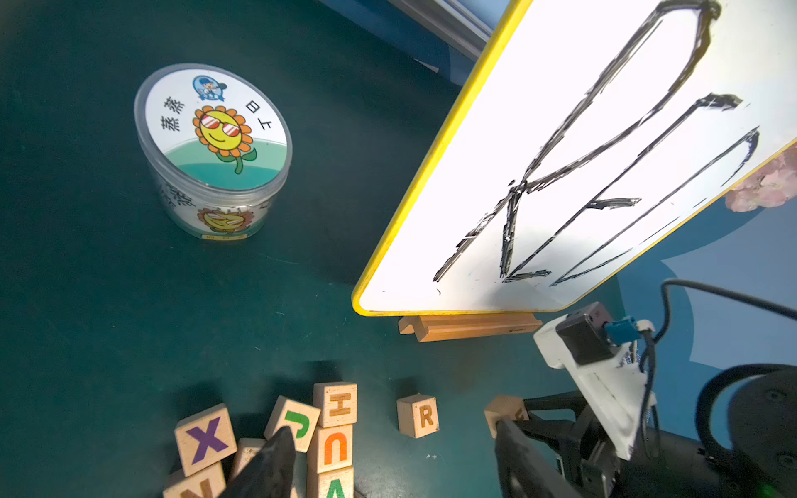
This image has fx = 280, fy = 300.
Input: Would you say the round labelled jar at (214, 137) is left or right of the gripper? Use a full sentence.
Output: To bring the tool in line with the round labelled jar at (214, 137), nudge it left.
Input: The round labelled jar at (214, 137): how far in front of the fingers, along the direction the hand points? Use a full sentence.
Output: Moving straight along its axis, the tool tip reaches the level of the round labelled jar at (214, 137) after 12.1 cm.
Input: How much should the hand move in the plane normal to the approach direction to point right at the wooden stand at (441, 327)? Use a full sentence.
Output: In the gripper's own frame, pointing the fingers straight at the wooden stand at (441, 327) calls for a shift of 4.6 cm to the right and 7.7 cm down.
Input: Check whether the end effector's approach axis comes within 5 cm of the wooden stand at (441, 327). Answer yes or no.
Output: No.
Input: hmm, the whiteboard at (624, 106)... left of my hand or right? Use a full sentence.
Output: To center on the whiteboard at (624, 106), the arm must translate right.
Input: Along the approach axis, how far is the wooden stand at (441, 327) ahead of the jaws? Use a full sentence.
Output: Counting only the direction the gripper points, the wooden stand at (441, 327) is ahead of the jaw tips by 15.1 cm.
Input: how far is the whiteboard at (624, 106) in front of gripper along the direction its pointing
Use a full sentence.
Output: The whiteboard at (624, 106) lies ahead of the gripper tips, along the gripper axis, by 11.6 cm.
